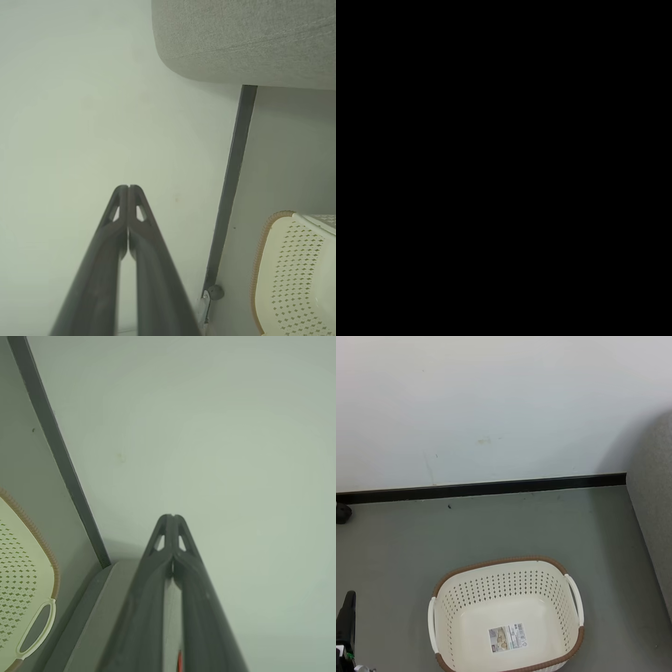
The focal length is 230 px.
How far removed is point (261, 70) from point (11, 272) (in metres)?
0.85

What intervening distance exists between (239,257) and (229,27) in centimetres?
75.1

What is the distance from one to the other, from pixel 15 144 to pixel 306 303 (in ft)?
2.58

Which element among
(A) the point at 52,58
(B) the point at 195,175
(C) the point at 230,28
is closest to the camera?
(C) the point at 230,28

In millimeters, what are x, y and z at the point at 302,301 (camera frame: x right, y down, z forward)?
(304, 303, 537)

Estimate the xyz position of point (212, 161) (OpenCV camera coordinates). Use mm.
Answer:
(137, -18, 749)

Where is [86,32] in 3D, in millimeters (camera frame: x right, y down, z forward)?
(-178, -299, 510)

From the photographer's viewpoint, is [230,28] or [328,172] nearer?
[230,28]

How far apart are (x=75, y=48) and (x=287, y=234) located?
0.60m

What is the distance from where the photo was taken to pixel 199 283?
96.7cm

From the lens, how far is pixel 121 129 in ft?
2.03

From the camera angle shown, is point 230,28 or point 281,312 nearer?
point 230,28

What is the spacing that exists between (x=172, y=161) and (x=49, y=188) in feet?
1.19

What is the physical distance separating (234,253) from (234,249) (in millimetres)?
14

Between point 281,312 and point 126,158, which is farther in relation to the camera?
point 126,158

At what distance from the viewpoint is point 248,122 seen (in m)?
0.73

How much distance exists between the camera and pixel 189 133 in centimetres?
68.8

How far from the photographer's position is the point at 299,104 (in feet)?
1.90

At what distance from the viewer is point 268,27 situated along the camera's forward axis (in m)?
0.20

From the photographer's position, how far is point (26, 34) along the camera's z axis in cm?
47.3

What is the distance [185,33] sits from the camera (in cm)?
32.9

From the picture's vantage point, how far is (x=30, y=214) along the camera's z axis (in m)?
0.62

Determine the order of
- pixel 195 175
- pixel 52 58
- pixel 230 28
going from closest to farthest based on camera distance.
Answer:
pixel 230 28
pixel 52 58
pixel 195 175
